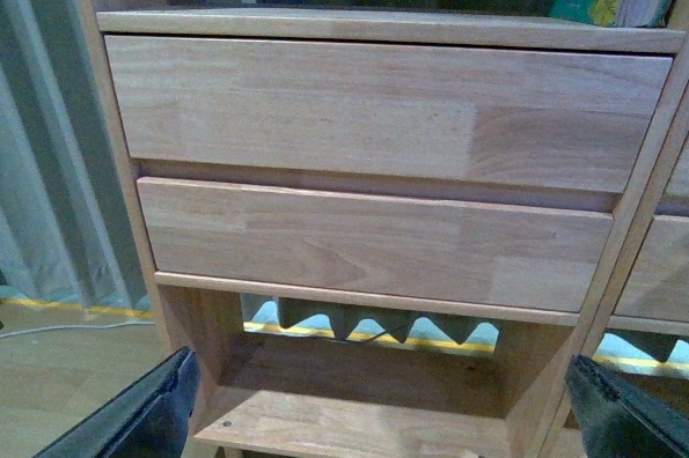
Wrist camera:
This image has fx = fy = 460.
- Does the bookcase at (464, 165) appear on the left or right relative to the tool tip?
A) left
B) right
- B
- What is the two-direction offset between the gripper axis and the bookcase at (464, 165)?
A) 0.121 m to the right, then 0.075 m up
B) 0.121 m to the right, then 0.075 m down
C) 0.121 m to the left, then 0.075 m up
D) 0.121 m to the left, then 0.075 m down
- B
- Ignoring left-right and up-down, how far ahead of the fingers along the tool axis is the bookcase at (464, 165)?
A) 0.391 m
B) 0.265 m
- A
